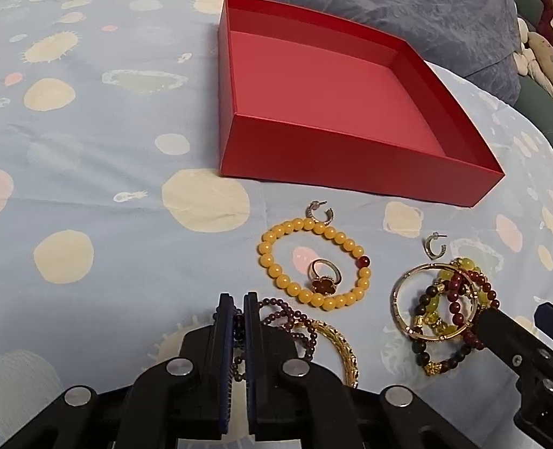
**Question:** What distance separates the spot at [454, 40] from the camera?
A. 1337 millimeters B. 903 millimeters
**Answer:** B.

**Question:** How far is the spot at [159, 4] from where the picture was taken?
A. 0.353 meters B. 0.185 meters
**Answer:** A.

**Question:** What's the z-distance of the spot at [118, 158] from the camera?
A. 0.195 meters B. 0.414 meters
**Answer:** A.

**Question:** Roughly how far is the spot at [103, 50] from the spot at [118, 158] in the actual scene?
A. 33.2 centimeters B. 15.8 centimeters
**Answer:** B.

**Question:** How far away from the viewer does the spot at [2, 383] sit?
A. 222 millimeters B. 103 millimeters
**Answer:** B.

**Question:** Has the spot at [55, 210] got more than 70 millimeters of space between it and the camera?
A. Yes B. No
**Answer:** A.

